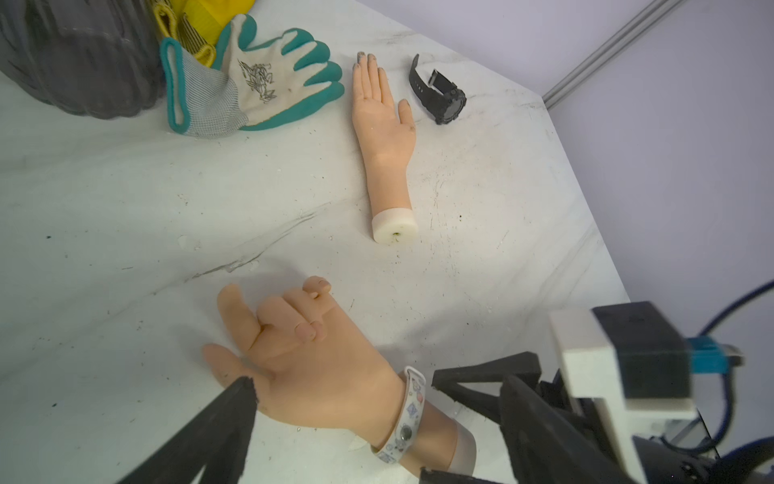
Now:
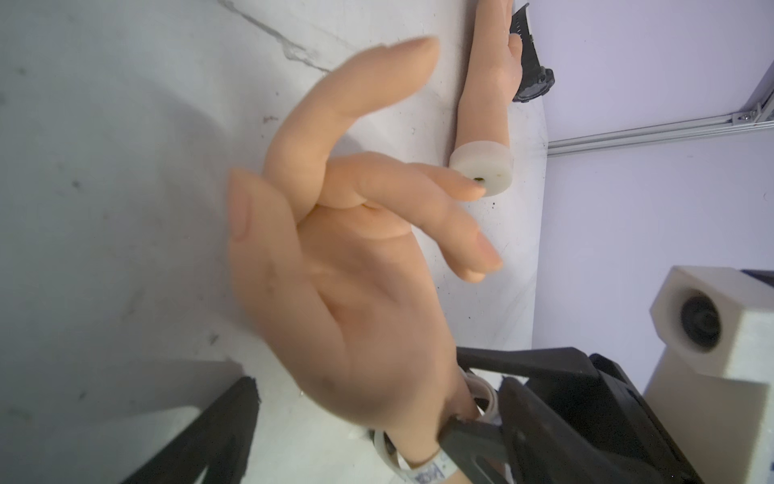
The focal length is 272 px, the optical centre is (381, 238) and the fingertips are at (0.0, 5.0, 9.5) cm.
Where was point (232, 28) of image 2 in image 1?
[200, 283]
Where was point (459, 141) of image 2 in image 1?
[372, 217]
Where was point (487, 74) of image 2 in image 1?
[372, 162]
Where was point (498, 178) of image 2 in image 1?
[404, 229]
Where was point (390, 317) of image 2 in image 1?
[306, 367]
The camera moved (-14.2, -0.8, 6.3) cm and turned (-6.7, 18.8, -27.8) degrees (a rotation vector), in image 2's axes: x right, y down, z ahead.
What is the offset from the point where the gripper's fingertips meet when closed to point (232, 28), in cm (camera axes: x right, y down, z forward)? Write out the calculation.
In image 1: (200, 283)
Lens distortion: small
With the camera's turn undone = (200, 283) rotated by (6.7, -18.8, 27.8) degrees = (37, 112)
Parallax in x = 37 - 232 = -195 px
Pixels from centre = 37 - 381 = -344 px
Depth = (focal length × move right - pixels from centre × move ahead) / parallax = (272 × (-14.2) - (-344) × 6.3) / (-195) = (-3862.4 - (-2167.2)) / (-195) = -1695.2 / (-195) = 8.7 cm
Right of the camera ≈ -4.7 cm
Down from the camera ≈ -6.3 cm
From the fingertips = (right, down, depth) - fingertips = (-4.7, -6.3, 8.7) - (0.0, 5.0, 9.5) = (-4.7, -11.3, -0.8) cm
Is that point where the fingertips would close? no
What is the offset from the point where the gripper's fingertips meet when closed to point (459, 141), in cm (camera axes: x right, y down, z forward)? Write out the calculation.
In image 1: (372, 217)
Lens distortion: small
With the camera's turn undone = (372, 217) rotated by (6.7, -18.8, 27.8) degrees = (301, 159)
Parallax in x = 301 - 459 = -158 px
Pixels from centre = 301 - 381 = -80 px
Depth = (focal length × move right - pixels from centre × move ahead) / parallax = (272 × (-14.2) - (-80) × 6.3) / (-158) = (-3862.4 - (-504)) / (-158) = -3358.4 / (-158) = 21.3 cm
Right of the camera ≈ 6.2 cm
Down from the camera ≈ -7.1 cm
From the fingertips = (right, down, depth) - fingertips = (6.2, -7.1, 21.3) - (0.0, 5.0, 9.5) = (6.2, -12.1, 11.8) cm
Is that point where the fingertips would close? no
